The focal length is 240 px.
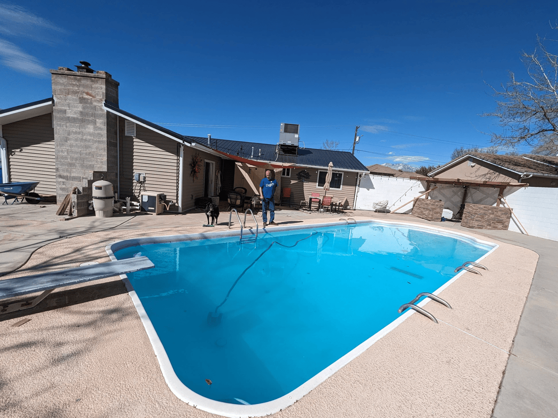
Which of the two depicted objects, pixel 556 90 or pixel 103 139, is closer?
pixel 103 139

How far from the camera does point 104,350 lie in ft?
6.77

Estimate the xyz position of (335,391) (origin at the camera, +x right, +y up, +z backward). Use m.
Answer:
(0.42, -1.35, -1.80)

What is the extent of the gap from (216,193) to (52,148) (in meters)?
6.47

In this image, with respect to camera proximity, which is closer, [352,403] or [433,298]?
[352,403]

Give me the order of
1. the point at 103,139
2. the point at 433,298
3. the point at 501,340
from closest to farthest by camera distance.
the point at 501,340 → the point at 433,298 → the point at 103,139

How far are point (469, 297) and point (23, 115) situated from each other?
42.4 feet

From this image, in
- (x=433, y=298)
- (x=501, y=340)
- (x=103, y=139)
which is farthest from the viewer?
(x=103, y=139)

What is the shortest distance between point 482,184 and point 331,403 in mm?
13096

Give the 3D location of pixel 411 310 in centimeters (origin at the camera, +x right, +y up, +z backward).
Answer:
(177, -135, -324)

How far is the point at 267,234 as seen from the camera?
7.42 metres

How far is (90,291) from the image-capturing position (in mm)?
3018

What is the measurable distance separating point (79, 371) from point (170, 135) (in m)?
7.58

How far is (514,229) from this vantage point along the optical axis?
10.6 meters

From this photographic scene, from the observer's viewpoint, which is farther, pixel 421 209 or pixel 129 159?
pixel 421 209

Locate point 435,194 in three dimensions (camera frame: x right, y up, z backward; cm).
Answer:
(901, 87, -1402)

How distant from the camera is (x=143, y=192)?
27.6 ft

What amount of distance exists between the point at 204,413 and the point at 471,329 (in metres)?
3.02

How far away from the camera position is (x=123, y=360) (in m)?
1.96

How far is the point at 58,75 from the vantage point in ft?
24.6

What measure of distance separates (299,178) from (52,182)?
10691mm

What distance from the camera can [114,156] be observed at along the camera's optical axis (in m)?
8.28

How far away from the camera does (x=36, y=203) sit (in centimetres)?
826
